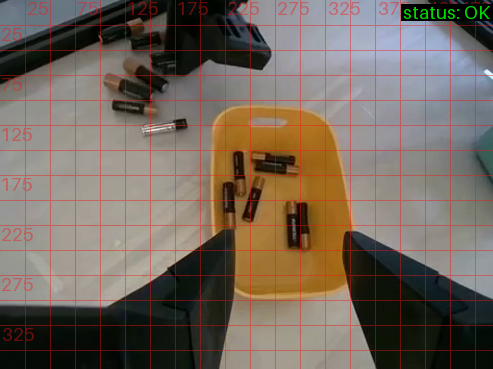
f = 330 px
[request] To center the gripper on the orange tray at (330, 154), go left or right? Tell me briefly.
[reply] Right, no doubt.
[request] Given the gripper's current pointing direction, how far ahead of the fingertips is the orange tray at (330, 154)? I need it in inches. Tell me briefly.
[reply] About 7.1 inches, forward only.
